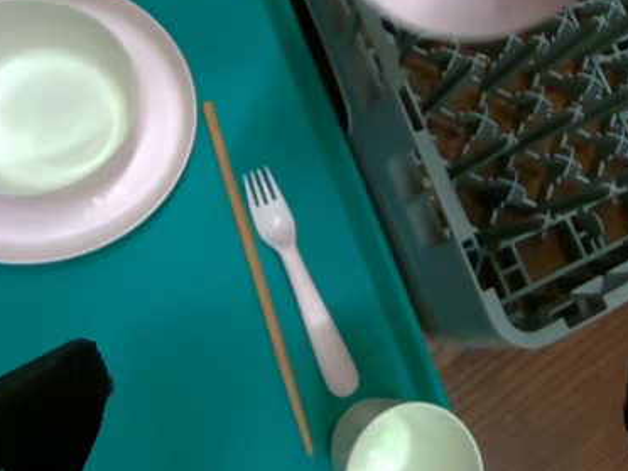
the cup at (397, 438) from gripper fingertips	22.4 centimeters.
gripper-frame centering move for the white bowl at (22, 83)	Left: 22.2 centimeters, down: 2.9 centimeters.
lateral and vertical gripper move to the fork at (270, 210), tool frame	Left: 6.5 centimeters, down: 11.2 centimeters.
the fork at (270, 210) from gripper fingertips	28.3 centimeters.
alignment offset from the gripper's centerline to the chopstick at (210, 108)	Left: 10.9 centimeters, down: 5.3 centimeters.
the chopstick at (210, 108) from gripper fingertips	31.4 centimeters.
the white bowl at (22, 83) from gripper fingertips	35.1 centimeters.
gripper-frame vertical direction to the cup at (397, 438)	Down.
